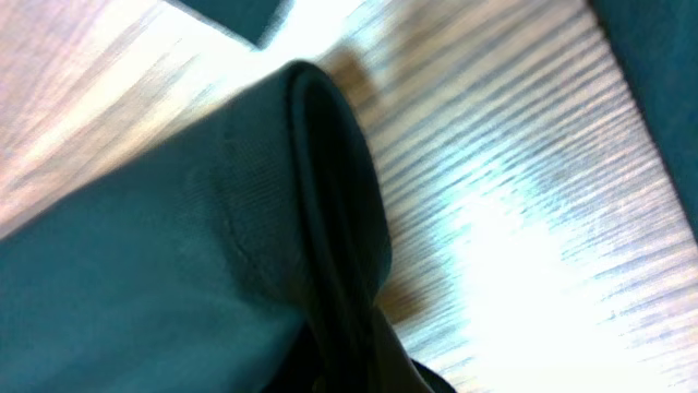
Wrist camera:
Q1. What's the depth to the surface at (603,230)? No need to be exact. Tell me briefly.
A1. Roughly 5 inches from the viewpoint.

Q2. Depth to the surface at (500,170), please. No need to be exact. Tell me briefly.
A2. Somewhere near 5 inches.

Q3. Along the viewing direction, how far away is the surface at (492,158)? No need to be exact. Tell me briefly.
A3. The surface at (492,158) sits about 5 inches away.

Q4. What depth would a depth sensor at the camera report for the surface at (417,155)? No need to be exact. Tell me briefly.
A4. It's roughly 5 inches from the lens.

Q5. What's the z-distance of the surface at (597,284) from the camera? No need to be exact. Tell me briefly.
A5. Its depth is about 5 inches.

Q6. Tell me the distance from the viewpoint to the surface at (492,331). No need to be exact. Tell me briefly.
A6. 6 inches, roughly.

